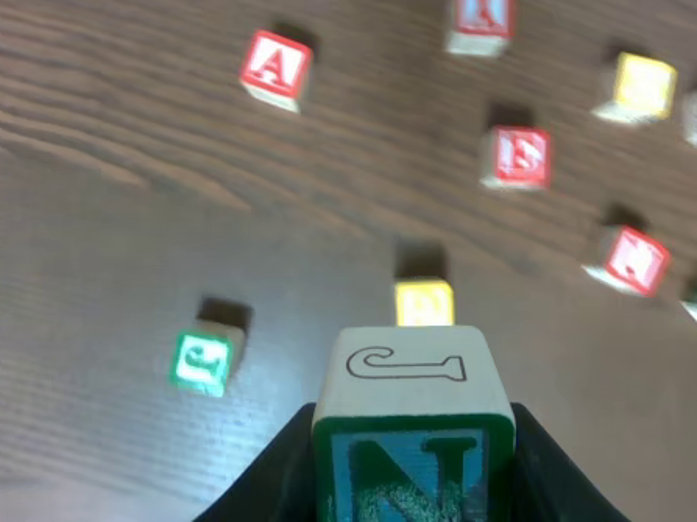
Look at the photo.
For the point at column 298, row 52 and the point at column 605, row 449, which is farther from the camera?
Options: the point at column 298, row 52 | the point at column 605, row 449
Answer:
the point at column 605, row 449
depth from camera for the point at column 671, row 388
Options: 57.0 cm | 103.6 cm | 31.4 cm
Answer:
31.4 cm
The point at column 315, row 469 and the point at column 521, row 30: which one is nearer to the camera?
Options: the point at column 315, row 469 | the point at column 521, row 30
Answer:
the point at column 315, row 469
